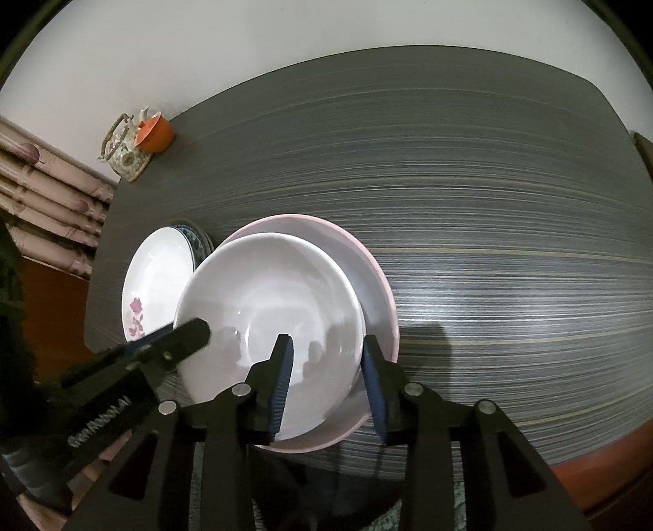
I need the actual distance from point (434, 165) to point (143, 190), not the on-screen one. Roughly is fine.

Approximately 51 cm.

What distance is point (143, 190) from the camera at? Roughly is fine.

The depth is 39 cm.

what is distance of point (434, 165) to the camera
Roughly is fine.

Maybe 21 cm.

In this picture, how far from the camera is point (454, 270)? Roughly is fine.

The camera is 18 cm from point (454, 270).

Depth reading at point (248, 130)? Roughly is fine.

Estimated at 30 cm.

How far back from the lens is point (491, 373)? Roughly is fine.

Point (491, 373) sits about 16 cm away.

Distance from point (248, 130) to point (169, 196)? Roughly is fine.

They're about 17 cm apart.

